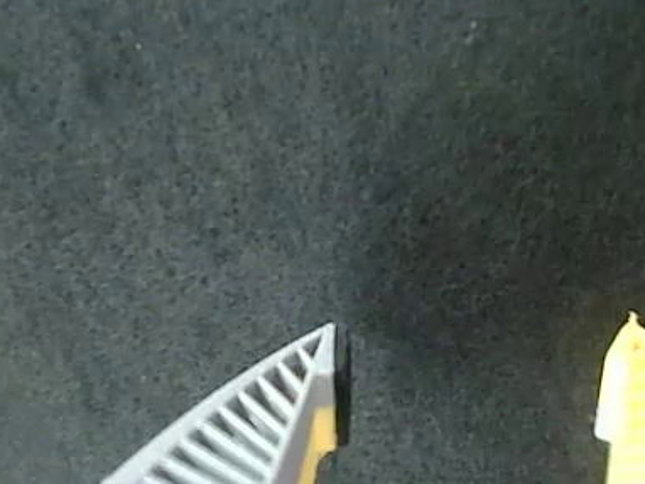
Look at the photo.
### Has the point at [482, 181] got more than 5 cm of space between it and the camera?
yes

